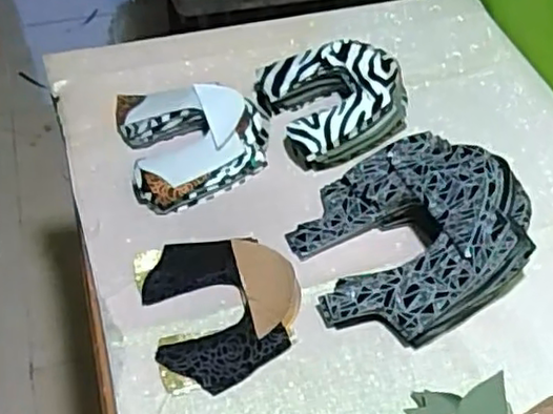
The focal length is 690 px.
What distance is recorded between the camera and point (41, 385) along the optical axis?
1.38 m

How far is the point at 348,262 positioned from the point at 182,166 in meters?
0.20

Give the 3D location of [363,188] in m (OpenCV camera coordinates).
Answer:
(0.090, -0.019, 0.718)

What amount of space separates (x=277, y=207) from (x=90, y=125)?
0.804 feet

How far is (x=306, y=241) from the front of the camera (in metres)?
0.70

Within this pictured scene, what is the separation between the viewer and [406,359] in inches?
24.82

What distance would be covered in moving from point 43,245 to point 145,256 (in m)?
1.04

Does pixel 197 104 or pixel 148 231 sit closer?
pixel 148 231

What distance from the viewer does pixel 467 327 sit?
656 millimetres

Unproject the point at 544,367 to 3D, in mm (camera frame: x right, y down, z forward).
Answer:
(245, 147, 634)

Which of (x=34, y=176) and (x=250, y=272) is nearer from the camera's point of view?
(x=250, y=272)

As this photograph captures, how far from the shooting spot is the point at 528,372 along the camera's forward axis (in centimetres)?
62.8

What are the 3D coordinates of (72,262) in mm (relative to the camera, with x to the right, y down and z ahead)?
(-478, 129, 1595)

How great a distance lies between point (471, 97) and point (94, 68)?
47.8 cm

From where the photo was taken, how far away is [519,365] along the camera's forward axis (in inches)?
24.87

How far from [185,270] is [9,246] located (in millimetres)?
1146

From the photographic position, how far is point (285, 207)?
738mm

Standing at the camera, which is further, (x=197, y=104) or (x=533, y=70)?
(x=533, y=70)

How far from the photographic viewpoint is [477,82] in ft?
2.95

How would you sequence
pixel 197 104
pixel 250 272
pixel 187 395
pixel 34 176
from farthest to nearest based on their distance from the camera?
1. pixel 34 176
2. pixel 197 104
3. pixel 250 272
4. pixel 187 395

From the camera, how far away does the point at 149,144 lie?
0.79 m

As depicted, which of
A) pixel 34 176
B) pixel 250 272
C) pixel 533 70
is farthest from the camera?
pixel 34 176

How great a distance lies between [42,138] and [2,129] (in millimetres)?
148
